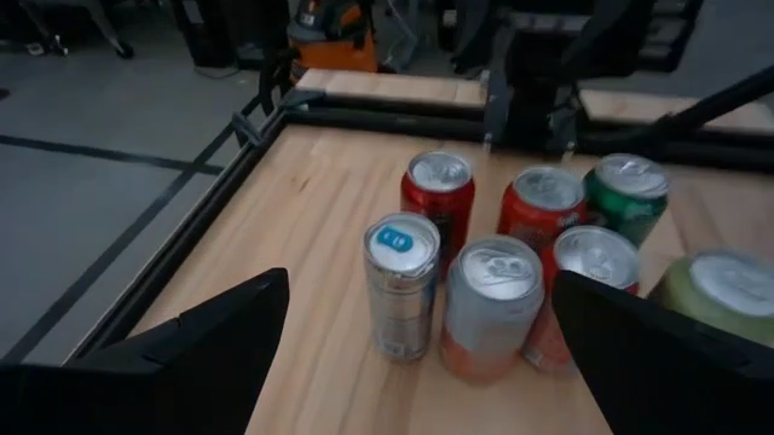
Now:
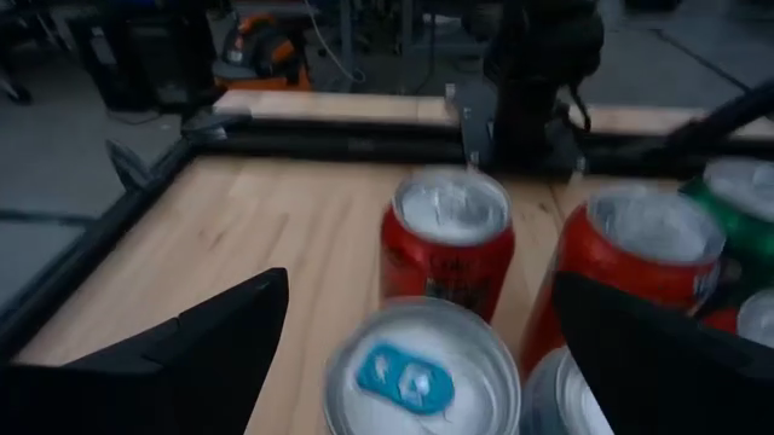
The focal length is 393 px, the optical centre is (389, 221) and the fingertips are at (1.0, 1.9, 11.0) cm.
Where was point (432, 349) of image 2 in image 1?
[408, 231]
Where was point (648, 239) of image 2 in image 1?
[541, 196]
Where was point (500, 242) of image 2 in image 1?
[463, 191]
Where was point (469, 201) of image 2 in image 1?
[451, 170]
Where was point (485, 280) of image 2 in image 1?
[453, 213]
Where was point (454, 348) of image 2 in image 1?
[417, 231]
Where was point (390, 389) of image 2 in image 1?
[389, 242]
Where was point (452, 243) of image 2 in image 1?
[436, 191]
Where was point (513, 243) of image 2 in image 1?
[474, 192]
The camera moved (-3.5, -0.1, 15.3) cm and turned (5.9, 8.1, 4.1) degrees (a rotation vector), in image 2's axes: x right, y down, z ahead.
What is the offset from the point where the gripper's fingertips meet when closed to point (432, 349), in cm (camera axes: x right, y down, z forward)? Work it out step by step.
In image 1: (408, 231)
Lens distortion: small
With the camera's turn undone = (408, 231) rotated by (-5.9, -8.1, -4.1) degrees = (354, 272)
Parallax in x = 354 - 432 = -78 px
Pixels from centre = 354 - 389 = -35 px
Depth = (focal length * move right - pixels from centre * move ahead) / parallax = (393 * (-3.5) - (-35) * 15.3) / (-78) = (-1375.5 - (-535.5)) / (-78) = -840 / (-78) = 10.8 cm
Right of the camera = (x - centre x) * depth / focal length = (432 - 389) * 10.8 / 393 = 1.2 cm
Down from the camera = (y - centre y) * depth / focal length = (349 - 221) * 10.8 / 393 = 3.5 cm
From the fingertips = (right, down, depth) - fingertips = (1.2, 3.5, 10.8) - (1.0, 1.9, 11.0) = (0.2, 1.6, -0.2) cm
Between the fingers? maybe
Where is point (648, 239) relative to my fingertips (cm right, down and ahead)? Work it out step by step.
In image 1: (541, 196)
Lens distortion: small
With the camera's turn undone = (541, 196) rotated by (-5.9, -8.1, -4.1) degrees = (479, 228)
Parallax in x = 479 - 648 = -169 px
Pixels from centre = 479 - 389 = 90 px
Depth = (focal length * move right - pixels from centre * move ahead) / parallax = (393 * (-3.5) - 90 * 15.3) / (-169) = (-1375.5 - 1377) / (-169) = -2752.5 / (-169) = 16.3 cm
Right of the camera: about 10.9 cm
Down from the camera: about 0.8 cm
From the fingertips = (right, down, depth) - fingertips = (10.9, 0.8, 16.3) - (1.0, 1.9, 11.0) = (9.9, -1.1, 5.3) cm
Between the fingers? no
